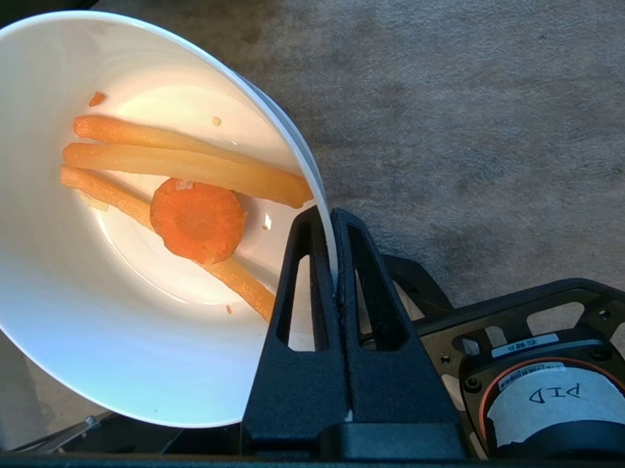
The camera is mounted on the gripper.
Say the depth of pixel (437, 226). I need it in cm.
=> about 80.0 cm
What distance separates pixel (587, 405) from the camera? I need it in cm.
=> about 22.9 cm
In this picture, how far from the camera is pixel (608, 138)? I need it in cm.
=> about 68.4 cm
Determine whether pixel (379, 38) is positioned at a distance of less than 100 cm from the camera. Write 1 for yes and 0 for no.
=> 1
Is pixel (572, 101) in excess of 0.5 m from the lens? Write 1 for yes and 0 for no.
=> 1
